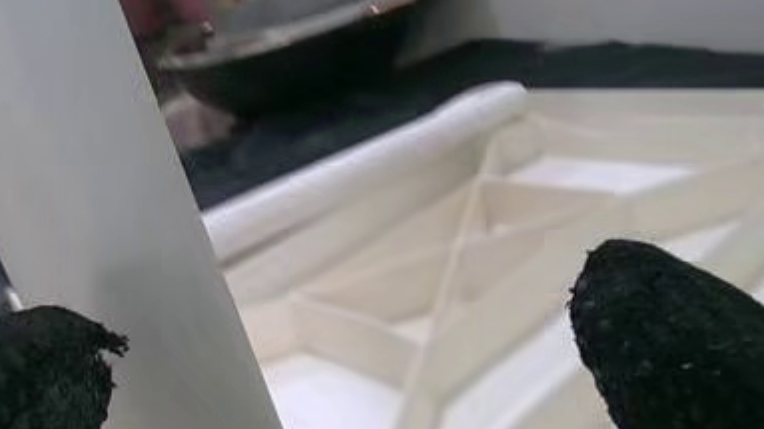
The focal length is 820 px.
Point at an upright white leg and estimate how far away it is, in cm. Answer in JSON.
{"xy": [80, 232], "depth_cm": 11.7}
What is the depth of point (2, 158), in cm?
11.9
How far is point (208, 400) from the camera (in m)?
0.12
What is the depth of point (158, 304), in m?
0.12
